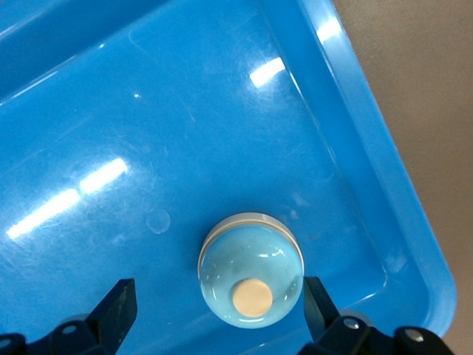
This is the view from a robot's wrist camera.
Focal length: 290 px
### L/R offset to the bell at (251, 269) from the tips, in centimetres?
Best guess: 1.8 centimetres right.

